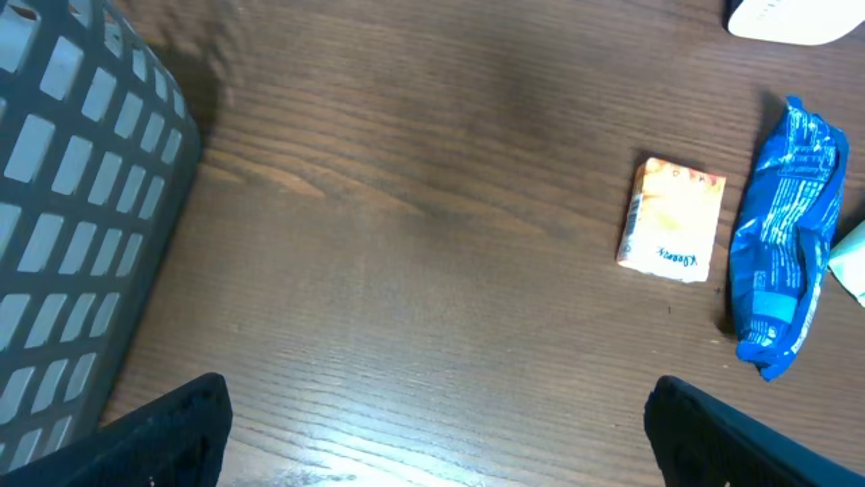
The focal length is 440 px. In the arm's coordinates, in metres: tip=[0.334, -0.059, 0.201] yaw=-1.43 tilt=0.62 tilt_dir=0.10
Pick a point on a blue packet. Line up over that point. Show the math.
Blue packet: pixel (788, 217)
Spot straight below the gripper: (424, 344)
Error right in the image ≈ 0.251 m
Error up in the image ≈ 0.090 m
Image right, in the arm's axes = (cos(yaw), sin(yaw)) = (cos(-1.43), sin(-1.43)) = (0.140, -0.990)
Image up, in the arm's axes = (-sin(yaw), cos(yaw)) = (0.990, 0.140)
Move = error right · image right + error up · image up = 0.251 · (0.140, -0.990) + 0.090 · (0.990, 0.140) = (0.124, -0.236) m
New position = tip + move = (0.334, -0.059) + (0.124, -0.236) = (0.458, -0.295) m
Distance to move = √(0.124² + (-0.236)²) = 0.267 m
Lined up to begin with (within 0.02 m)? 0.267 ≥ 0.02, so no
